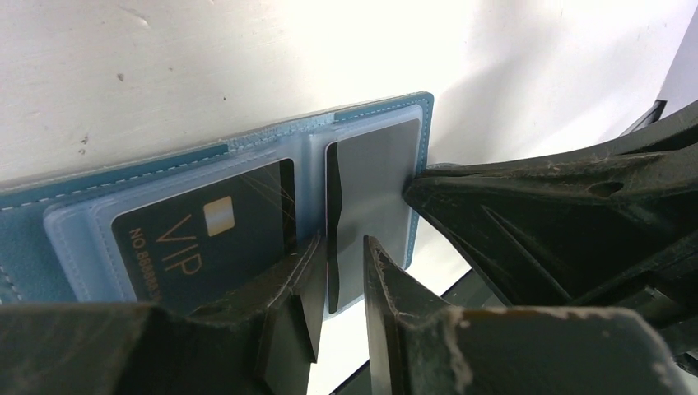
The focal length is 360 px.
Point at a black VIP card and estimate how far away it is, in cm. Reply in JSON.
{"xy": [189, 231], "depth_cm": 10.4}
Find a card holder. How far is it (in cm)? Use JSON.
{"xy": [124, 176], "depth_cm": 9.1}
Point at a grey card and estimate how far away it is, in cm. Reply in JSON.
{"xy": [379, 182], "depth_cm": 15.6}
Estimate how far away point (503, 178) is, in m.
0.143
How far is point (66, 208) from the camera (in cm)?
8.2
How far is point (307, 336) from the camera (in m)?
0.109
